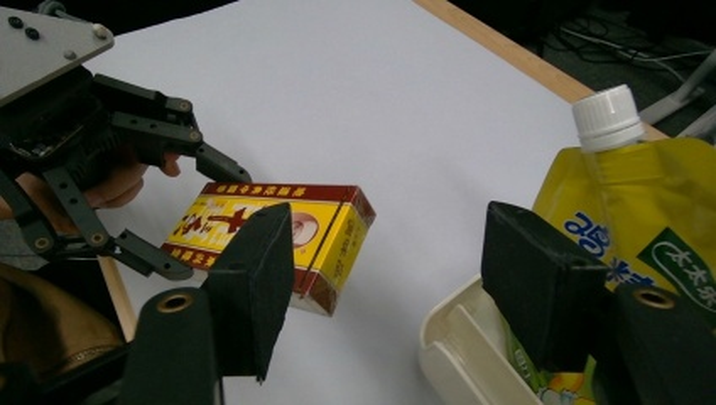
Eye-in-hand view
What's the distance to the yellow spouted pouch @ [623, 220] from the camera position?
Close to 146mm.
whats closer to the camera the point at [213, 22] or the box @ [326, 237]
The closer one is the box @ [326, 237].
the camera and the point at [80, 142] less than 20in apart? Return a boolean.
true
